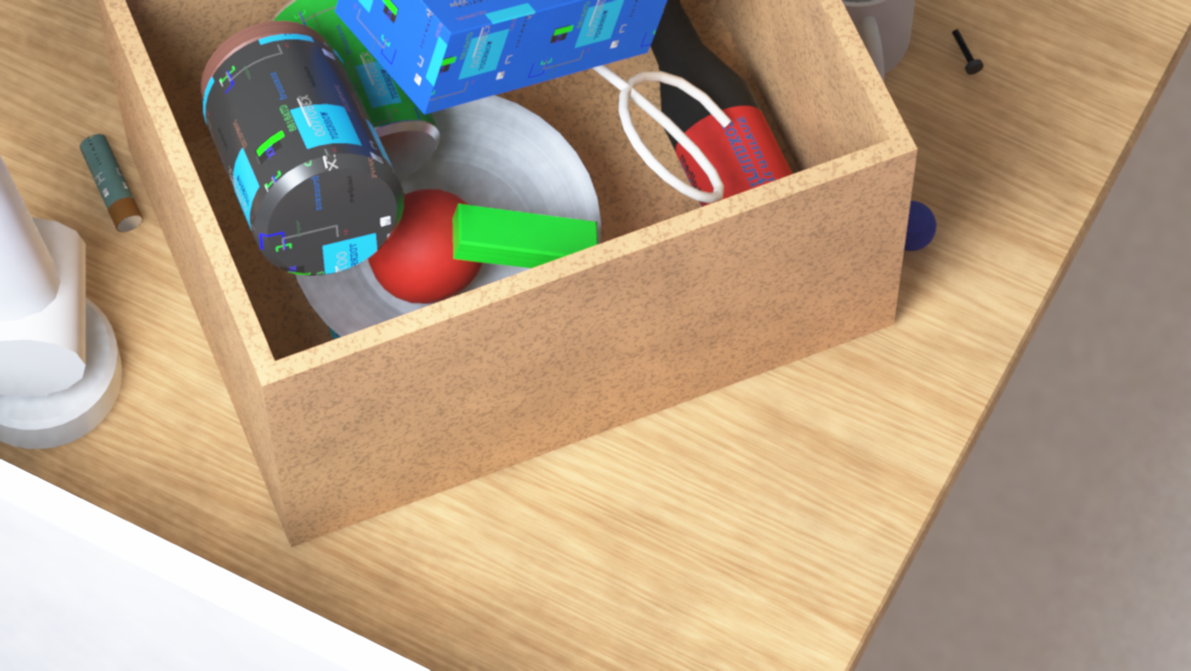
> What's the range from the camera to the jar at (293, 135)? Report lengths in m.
Approximately 2.24 m.
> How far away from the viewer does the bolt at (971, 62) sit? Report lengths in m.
Approximately 2.55 m.
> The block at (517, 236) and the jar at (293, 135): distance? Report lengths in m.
Approximately 0.17 m.
